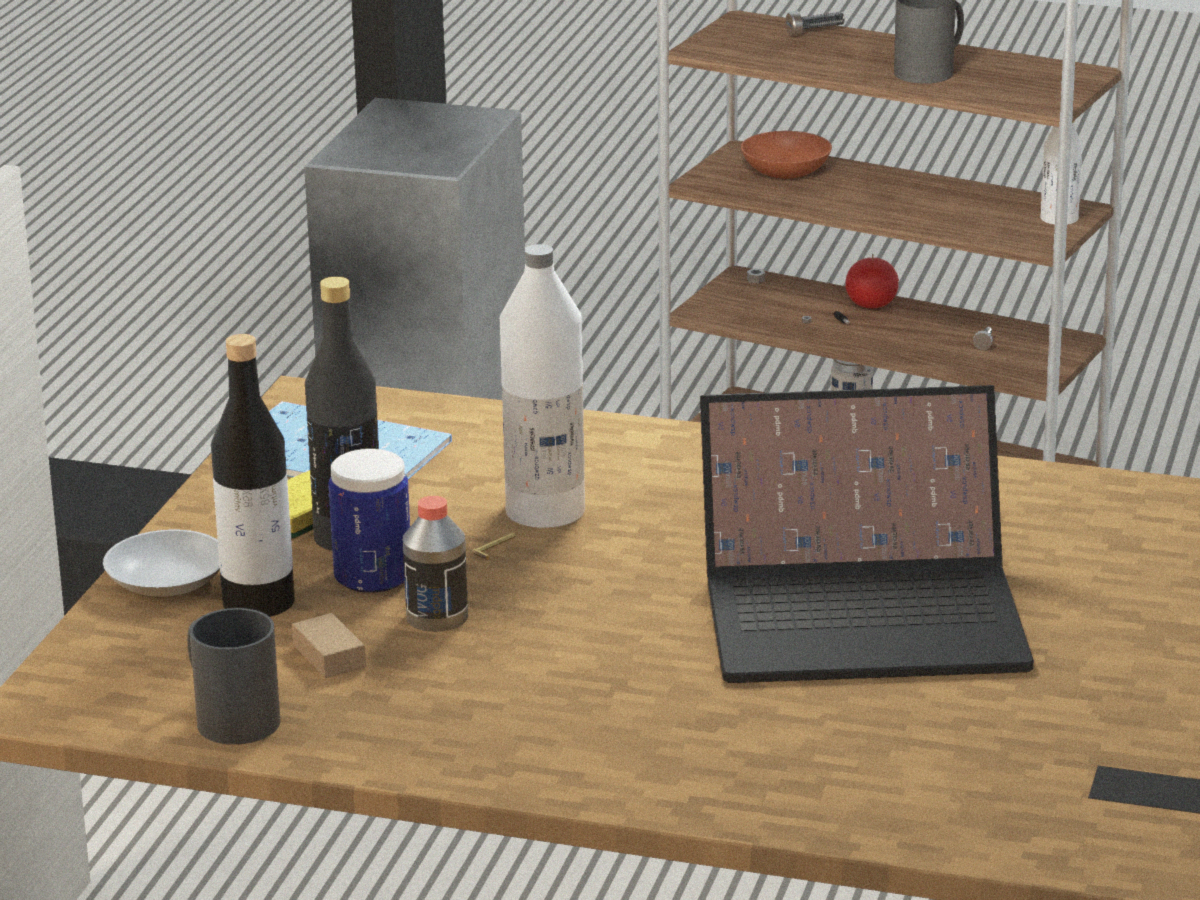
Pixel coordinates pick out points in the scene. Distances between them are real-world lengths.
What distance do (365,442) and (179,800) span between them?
1241 mm

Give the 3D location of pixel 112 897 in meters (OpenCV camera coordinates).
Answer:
(-0.650, 0.597, 4.371)

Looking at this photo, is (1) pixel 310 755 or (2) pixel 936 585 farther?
(2) pixel 936 585

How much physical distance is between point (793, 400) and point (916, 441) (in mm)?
138

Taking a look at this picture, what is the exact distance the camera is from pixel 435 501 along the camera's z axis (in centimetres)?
335.8

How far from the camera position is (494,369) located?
5484 millimetres

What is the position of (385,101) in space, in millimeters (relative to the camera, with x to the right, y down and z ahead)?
(-361, -586, 5511)

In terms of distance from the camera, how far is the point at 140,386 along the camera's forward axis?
583.0cm

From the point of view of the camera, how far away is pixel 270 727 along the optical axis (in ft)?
10.51

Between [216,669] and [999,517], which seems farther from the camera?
[999,517]

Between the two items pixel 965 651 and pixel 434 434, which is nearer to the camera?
pixel 965 651

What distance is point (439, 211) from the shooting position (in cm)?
521.9

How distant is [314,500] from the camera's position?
3542 mm

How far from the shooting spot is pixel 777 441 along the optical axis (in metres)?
3.47

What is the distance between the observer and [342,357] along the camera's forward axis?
346.5 centimetres

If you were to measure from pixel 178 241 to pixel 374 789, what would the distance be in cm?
346.0

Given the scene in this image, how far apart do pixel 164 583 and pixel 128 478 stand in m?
1.49

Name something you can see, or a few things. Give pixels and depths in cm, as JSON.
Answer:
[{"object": "bottle", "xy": [542, 398], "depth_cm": 352.4}, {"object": "hex key", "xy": [491, 545], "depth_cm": 355.0}]
